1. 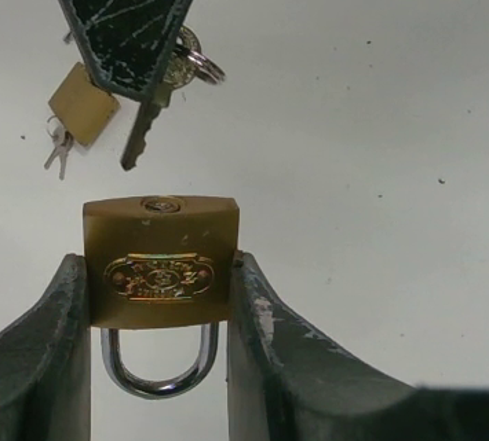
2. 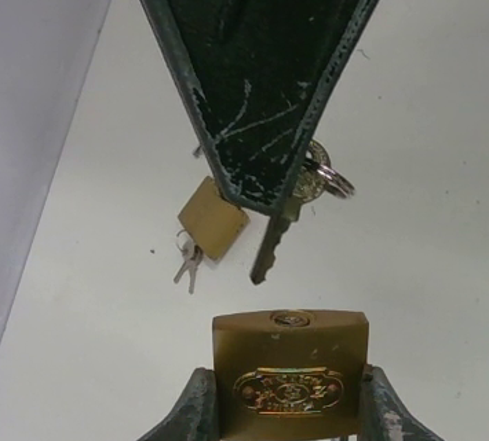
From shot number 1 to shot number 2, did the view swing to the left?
yes
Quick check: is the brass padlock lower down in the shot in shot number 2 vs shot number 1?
yes
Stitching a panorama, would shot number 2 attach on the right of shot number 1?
no
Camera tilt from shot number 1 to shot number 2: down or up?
up
